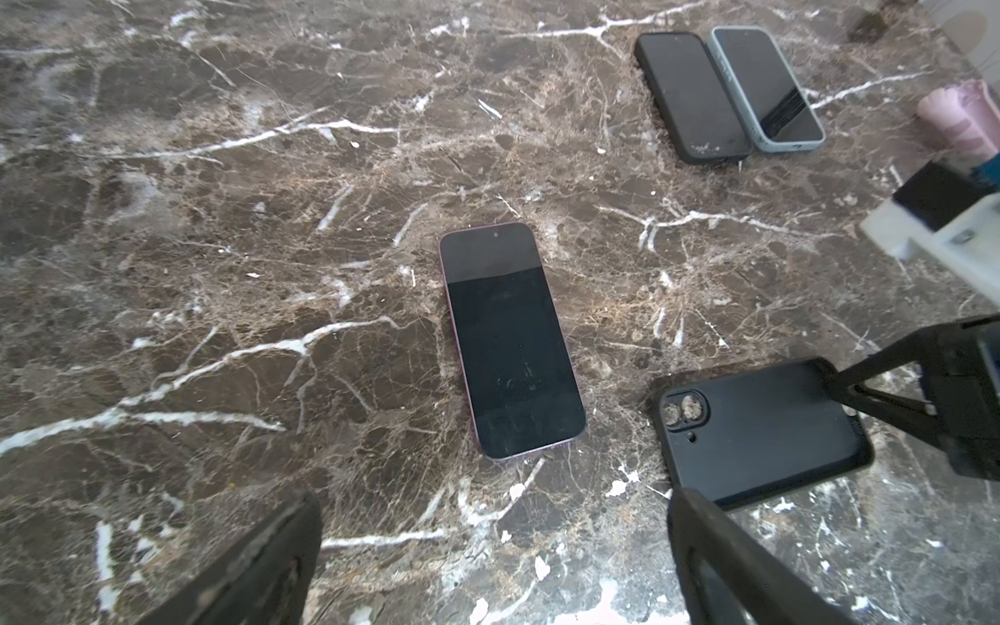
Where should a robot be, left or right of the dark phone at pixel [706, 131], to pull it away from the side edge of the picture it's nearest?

left

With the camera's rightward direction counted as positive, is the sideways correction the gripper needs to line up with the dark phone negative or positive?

positive

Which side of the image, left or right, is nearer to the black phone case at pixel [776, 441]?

right

